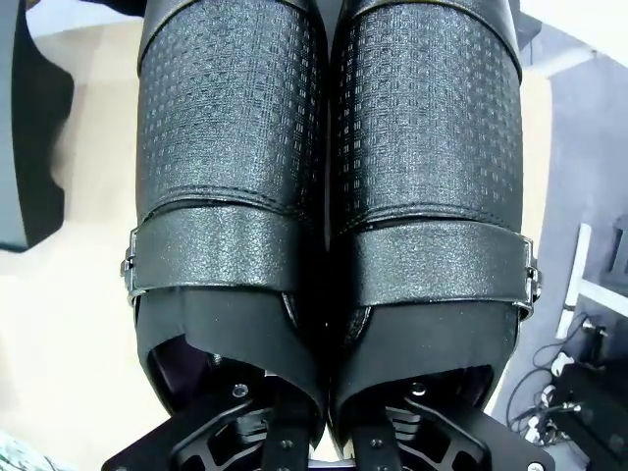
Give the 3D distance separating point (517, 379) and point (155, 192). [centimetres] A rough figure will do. Somewhere around 168 cm.
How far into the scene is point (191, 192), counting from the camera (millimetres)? It's roughly 110 mm from the lens.
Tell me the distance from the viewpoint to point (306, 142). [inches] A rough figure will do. About 5 in from the camera.
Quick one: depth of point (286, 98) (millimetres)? 115 mm.
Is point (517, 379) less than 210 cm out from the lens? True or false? true
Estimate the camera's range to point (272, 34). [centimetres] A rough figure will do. Looks like 11 cm.
